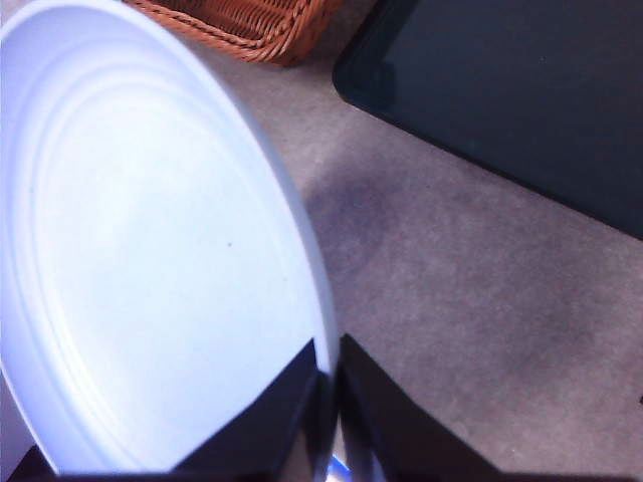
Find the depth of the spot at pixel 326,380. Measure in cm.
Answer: 10.2 cm.
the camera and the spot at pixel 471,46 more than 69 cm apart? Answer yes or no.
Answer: No.
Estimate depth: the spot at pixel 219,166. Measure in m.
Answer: 0.139 m.
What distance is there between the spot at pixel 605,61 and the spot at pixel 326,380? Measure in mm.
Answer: 286 mm.
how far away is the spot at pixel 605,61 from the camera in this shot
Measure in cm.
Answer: 28.1 cm.
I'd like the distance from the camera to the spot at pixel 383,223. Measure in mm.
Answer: 307 mm.
